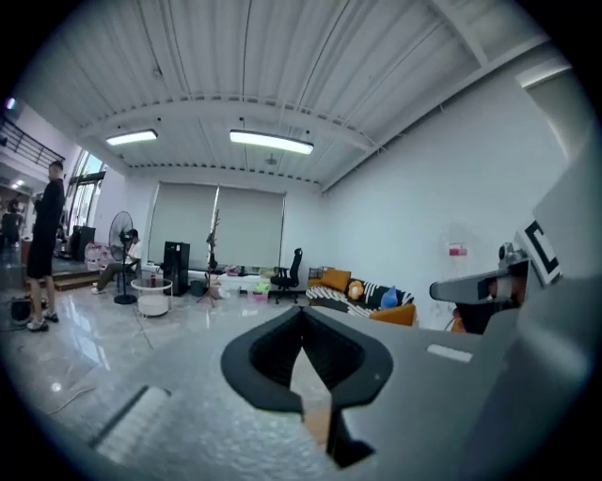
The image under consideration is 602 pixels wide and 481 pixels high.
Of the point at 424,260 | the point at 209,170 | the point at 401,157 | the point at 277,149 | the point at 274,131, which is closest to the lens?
the point at 424,260

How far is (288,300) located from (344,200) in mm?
2462

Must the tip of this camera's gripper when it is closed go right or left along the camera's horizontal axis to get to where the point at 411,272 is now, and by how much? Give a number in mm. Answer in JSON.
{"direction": "right", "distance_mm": 1256}

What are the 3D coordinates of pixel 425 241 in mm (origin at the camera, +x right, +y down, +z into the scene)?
(1347, 17, 1238)

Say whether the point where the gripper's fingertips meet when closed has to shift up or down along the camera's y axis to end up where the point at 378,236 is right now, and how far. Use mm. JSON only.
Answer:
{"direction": "up", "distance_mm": 113}

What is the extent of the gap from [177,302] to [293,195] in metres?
3.449

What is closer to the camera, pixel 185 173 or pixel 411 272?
pixel 411 272

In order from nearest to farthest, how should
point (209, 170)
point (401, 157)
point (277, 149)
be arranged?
point (401, 157) → point (277, 149) → point (209, 170)

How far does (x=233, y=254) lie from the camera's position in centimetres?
328.4

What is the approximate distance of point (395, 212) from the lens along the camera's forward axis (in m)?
1.683

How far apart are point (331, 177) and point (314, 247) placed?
185.4cm

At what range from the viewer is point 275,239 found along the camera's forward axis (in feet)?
11.869

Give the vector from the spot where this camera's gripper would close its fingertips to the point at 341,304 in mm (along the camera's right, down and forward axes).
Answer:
(547, 799, 1635)

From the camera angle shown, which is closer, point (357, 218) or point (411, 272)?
point (411, 272)

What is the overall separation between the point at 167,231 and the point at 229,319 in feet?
9.257

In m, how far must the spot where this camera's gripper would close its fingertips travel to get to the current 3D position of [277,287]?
3.242

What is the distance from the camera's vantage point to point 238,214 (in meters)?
3.376

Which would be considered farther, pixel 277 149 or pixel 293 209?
pixel 293 209

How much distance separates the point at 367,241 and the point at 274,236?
2.266m

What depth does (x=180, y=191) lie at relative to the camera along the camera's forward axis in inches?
115.33

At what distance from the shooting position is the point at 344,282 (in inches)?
93.31

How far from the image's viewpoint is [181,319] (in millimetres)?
1466

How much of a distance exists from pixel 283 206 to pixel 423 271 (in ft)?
10.810

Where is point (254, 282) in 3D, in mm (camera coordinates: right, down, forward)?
(-1019, 950, 3069)

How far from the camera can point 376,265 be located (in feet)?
6.231

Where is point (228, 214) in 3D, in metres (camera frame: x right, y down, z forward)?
(-1.774, -0.638, 3.299)

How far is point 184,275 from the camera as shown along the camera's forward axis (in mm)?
2470
